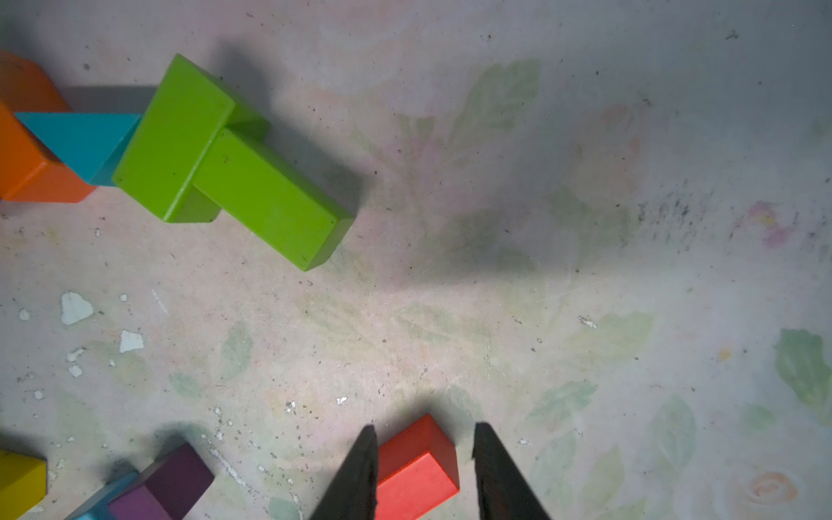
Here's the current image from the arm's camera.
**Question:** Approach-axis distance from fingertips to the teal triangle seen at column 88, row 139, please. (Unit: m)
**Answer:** 0.073 metres

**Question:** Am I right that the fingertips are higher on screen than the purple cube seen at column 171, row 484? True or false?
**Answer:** true

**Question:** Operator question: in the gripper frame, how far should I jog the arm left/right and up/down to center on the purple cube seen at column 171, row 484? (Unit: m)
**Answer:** 0.142 metres to the left, 0.092 metres down

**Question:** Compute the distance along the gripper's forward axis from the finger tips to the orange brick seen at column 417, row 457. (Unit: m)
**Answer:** 0.032 metres

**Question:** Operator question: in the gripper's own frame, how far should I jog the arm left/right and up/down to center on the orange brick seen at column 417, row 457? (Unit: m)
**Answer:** 0.001 metres to the left, 0.064 metres down

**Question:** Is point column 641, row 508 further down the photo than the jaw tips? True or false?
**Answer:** true

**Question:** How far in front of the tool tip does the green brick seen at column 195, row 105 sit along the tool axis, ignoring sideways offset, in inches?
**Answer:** 3.0 inches

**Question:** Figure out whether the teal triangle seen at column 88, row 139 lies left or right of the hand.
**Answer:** left

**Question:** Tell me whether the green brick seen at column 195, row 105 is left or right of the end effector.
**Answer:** left

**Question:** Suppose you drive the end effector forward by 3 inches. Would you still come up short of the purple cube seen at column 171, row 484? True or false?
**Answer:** false

